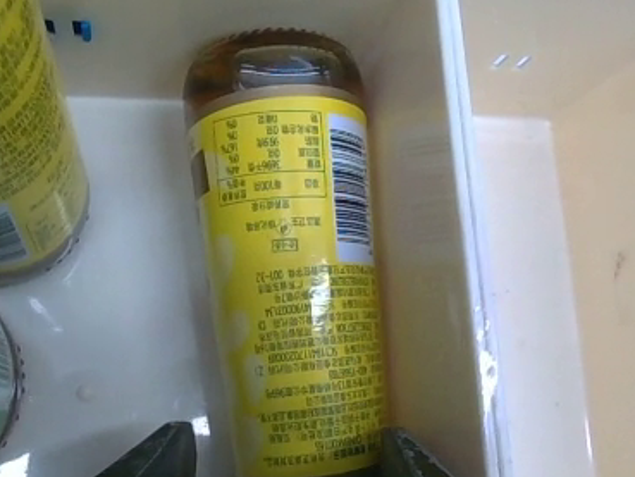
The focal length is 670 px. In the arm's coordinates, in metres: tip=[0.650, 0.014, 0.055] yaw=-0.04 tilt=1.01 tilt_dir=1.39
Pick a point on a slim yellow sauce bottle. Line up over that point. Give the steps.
Slim yellow sauce bottle: at (274, 116)
Spot straight below the gripper: (285, 440)
Offset right in the picture ≈ -0.007 m
Offset up in the picture ≈ 0.069 m
Picture right, in the arm's axes = (cos(yaw), sin(yaw)) = (cos(-0.04), sin(-0.04)) = (0.999, -0.040)
Picture up, in the arm's axes = (-sin(yaw), cos(yaw)) = (0.040, 0.999)
Move = offset right × picture right + offset up × picture up = -0.007 × (0.999, -0.040) + 0.069 × (0.040, 0.999) = (-0.004, 0.069) m
Goal = tip + move = (0.650, 0.014) + (-0.004, 0.069) = (0.646, 0.083) m
Length of the move = √((-0.004)² + 0.069²) = 0.069 m
Lined up already (within 0.02 m)? 0.069 ≥ 0.02, so no
